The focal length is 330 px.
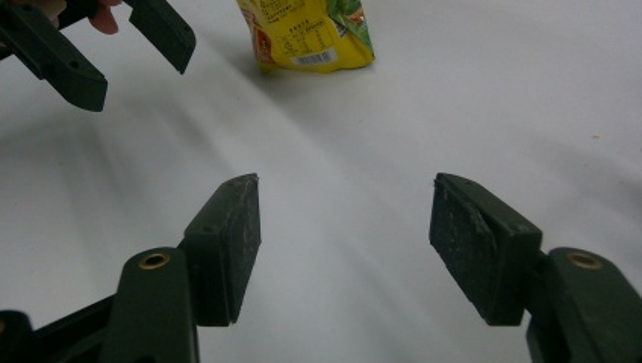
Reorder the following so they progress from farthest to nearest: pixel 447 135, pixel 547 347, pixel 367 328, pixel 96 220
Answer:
pixel 96 220
pixel 447 135
pixel 367 328
pixel 547 347

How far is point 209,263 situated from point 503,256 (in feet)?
0.21

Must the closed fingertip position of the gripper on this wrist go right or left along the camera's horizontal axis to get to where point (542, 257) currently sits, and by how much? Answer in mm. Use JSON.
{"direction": "right", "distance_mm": 40}

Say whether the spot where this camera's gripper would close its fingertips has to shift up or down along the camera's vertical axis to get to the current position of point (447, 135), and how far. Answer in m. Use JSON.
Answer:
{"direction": "up", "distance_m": 0.037}

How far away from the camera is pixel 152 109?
0.935 feet

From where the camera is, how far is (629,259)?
0.474 feet

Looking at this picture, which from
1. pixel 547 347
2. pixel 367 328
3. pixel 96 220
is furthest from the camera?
pixel 96 220

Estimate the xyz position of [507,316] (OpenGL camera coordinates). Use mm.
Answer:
(44, -31, -76)

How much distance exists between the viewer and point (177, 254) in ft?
0.23

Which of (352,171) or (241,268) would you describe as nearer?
(241,268)

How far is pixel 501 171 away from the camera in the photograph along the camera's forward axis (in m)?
0.18

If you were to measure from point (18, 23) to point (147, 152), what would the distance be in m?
0.14

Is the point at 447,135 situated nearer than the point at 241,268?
No

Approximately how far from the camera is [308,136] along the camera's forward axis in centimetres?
22.8

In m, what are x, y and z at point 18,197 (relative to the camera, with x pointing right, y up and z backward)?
(-0.237, -0.012, -0.257)

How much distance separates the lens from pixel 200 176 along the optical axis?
0.751 feet

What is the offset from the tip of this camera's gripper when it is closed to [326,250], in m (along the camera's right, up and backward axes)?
(-0.005, -0.029, -0.066)

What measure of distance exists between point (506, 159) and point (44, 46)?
22.4cm

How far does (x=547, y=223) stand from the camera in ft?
0.53

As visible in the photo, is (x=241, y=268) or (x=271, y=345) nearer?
(x=241, y=268)

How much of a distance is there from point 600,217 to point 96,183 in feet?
1.04

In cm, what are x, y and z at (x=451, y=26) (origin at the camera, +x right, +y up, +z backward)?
(10.6, 12.6, -26.3)

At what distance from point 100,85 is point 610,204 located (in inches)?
9.37

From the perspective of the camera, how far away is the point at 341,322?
15.5 centimetres

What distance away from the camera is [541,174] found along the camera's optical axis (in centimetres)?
17.5

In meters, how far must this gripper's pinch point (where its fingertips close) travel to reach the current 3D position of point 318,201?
0.09

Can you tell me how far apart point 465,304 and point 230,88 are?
23.5cm
